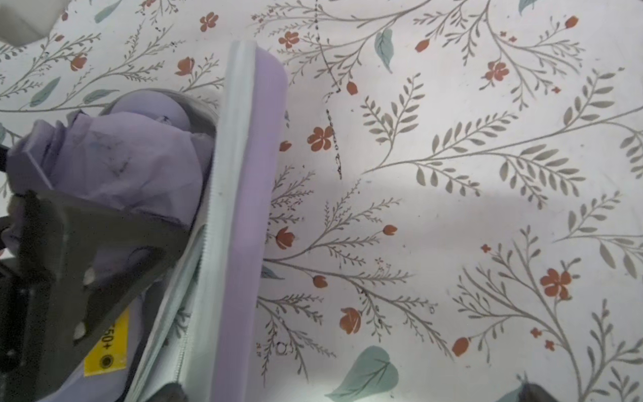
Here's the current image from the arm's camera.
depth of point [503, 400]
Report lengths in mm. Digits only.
138

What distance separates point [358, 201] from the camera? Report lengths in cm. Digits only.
18.8

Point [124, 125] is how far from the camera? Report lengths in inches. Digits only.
7.3

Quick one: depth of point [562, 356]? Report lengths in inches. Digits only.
5.4

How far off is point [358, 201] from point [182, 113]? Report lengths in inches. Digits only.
4.8

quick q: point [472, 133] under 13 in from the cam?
Yep.

